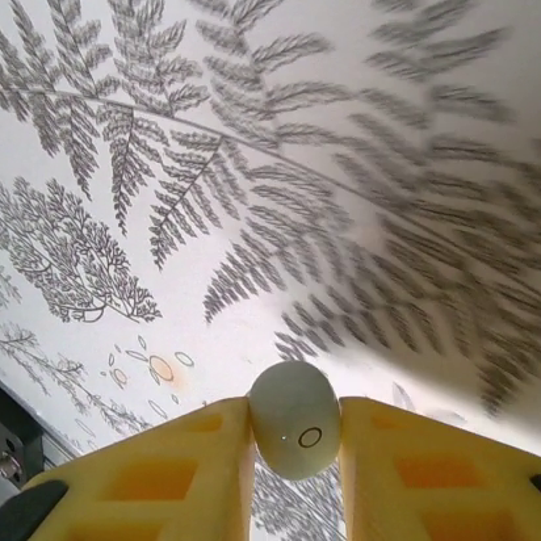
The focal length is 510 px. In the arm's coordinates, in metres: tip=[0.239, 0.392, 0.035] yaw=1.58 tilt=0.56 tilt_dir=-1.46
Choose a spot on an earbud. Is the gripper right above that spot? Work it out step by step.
Earbud: pixel (293, 402)
Spot straight below the gripper: (296, 420)
Offset right in the image: about 0.004 m
Offset up in the image: about 0.013 m
Image right, in the arm's axes = (cos(yaw), sin(yaw)) = (cos(1.58), sin(1.58)) = (-0.009, 1.000)
Image up, in the arm's axes = (-sin(yaw), cos(yaw)) = (-1.000, -0.009)
Move = offset right * image right + offset up * image up = 0.004 * (-0.009, 1.000) + 0.013 * (-1.000, -0.009) = (-0.013, 0.004) m
Goal = tip + move = (0.239, 0.392) + (-0.013, 0.004) = (0.226, 0.396) m
Distance to move = sqrt((-0.013)^2 + 0.004^2) = 0.014 m
Lined up (within 0.02 m)? 0.014 < 0.02, so yes
